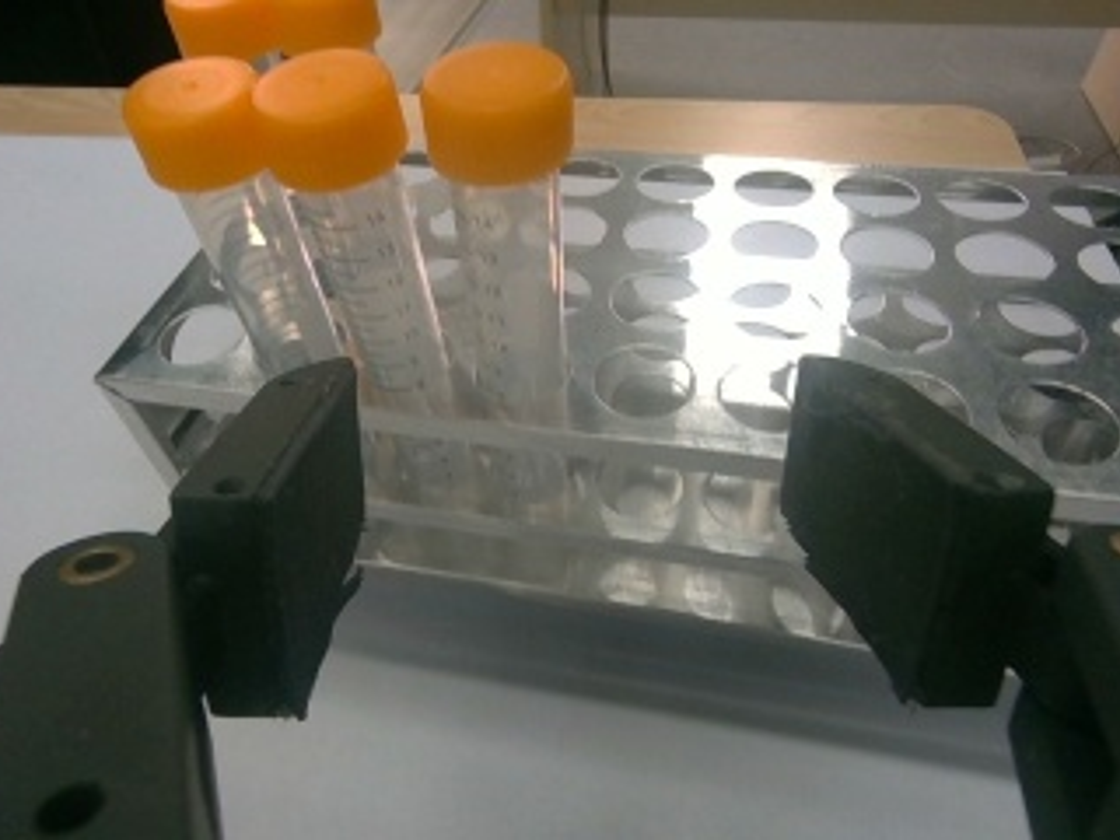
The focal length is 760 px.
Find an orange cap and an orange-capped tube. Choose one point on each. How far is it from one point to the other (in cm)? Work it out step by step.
Orange cap: pixel (498, 85), depth ~ 10.4 cm
Orange-capped tube: pixel (190, 106), depth ~ 10.9 cm
Difference in the image plane ~ 4.4 cm
Depth difference = 10.9 - 10.4 = 0.5 cm
Straight-line distance = sqrt(difference in the image plane**2 + depth difference**2) = sqrt(4.4**2 + 0.5**2) = 4.4 cm
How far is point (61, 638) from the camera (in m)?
0.06
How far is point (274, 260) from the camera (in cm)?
13.0
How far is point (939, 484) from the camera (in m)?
0.07
